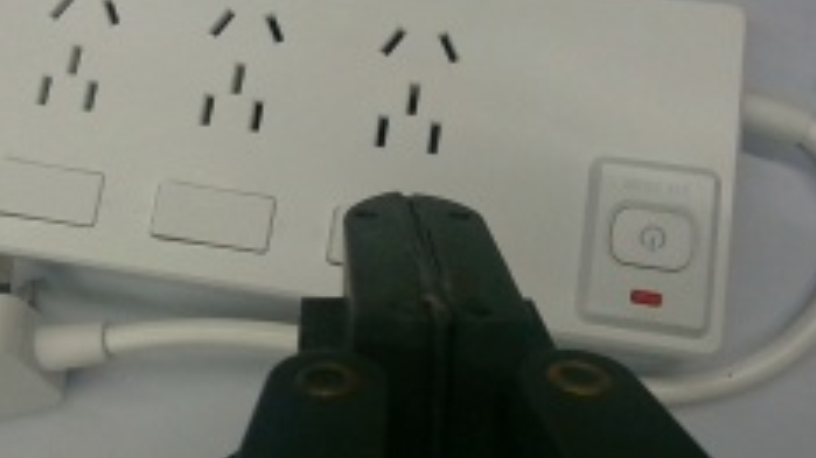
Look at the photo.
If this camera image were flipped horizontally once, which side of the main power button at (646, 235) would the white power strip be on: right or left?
right
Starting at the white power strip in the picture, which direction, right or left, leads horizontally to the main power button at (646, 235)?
right
